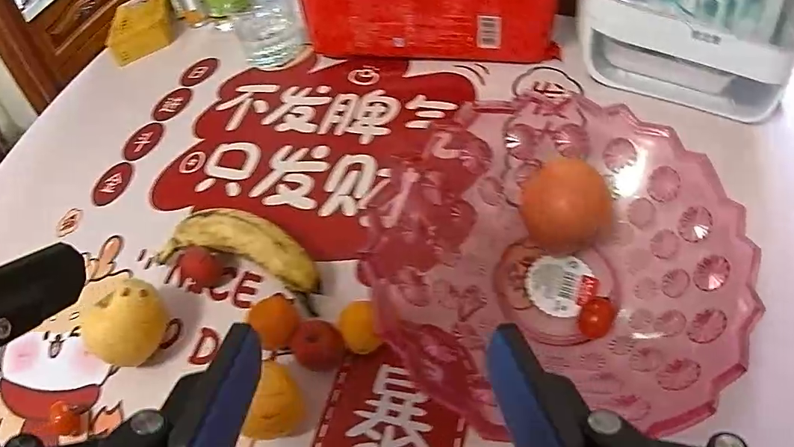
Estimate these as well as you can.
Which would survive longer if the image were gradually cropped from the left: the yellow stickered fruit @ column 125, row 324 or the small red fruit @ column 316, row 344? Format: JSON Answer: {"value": "the small red fruit"}
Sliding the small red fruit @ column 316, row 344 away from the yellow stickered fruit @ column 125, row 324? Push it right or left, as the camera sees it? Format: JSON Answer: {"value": "right"}
